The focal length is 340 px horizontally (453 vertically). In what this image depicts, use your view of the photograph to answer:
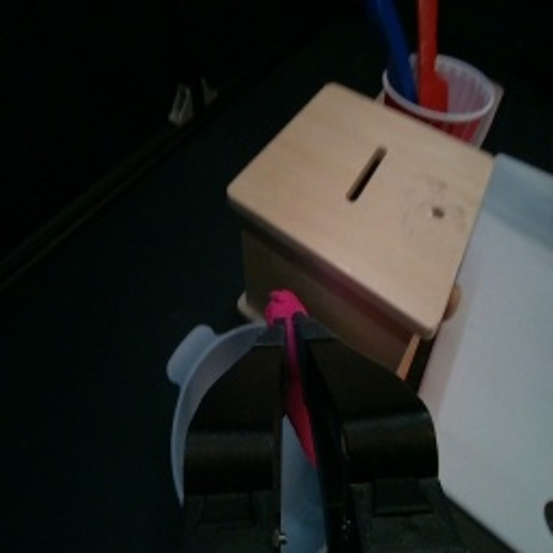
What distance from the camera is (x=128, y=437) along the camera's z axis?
253 millimetres

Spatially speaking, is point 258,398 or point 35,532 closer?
point 258,398

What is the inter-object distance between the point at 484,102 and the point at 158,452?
0.35m

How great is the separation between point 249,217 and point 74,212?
0.24 m

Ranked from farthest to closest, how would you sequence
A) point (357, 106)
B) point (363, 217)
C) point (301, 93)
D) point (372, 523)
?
point (301, 93)
point (357, 106)
point (363, 217)
point (372, 523)

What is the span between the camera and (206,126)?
45.8cm

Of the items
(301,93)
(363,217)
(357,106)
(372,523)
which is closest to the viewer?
(372,523)

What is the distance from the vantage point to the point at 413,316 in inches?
6.94

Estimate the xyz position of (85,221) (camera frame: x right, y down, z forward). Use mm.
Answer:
(-207, -46, 363)

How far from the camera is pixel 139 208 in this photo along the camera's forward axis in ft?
1.24

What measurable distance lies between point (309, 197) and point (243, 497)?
0.555 feet

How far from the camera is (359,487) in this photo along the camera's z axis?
71 mm

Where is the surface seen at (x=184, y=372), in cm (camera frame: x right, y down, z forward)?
(-6.2, 4.8, 22.7)

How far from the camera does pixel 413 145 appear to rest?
9.78 inches

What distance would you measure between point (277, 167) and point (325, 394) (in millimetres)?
167

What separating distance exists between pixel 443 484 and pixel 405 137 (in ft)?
0.62

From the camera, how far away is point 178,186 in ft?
1.30

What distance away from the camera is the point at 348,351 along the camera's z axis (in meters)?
0.10

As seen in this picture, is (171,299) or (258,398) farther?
(171,299)

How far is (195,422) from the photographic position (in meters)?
0.07

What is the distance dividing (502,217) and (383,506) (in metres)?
0.39

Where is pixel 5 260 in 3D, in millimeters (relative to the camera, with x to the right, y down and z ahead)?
(-263, -13, 324)

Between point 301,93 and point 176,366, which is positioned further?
point 301,93
